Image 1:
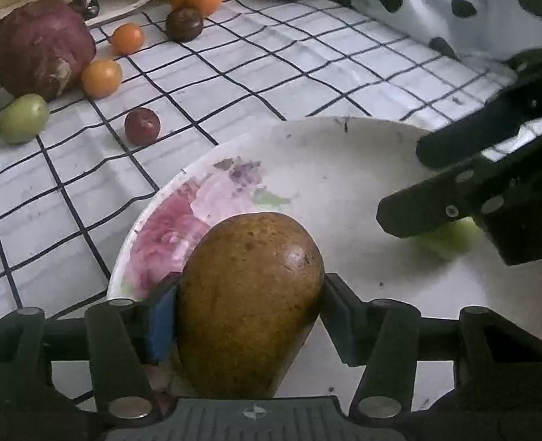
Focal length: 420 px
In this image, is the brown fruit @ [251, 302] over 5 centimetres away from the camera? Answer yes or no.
yes
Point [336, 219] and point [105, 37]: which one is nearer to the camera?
point [336, 219]
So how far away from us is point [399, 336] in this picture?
8.7 centimetres
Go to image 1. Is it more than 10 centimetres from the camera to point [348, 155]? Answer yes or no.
yes
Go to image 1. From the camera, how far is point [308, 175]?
21.2 centimetres
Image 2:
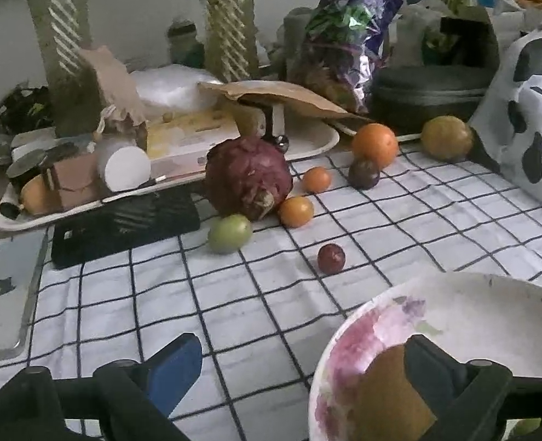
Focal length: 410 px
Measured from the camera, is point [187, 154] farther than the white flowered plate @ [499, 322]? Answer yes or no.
yes
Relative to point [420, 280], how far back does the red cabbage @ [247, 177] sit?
9.0 centimetres
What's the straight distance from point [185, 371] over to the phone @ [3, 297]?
26.9 centimetres
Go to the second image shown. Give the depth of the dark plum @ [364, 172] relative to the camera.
40.7 centimetres
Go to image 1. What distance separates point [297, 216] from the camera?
20.3 centimetres
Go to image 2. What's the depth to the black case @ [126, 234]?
35.5 centimetres
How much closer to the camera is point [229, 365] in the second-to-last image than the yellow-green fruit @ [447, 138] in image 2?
31.0 centimetres
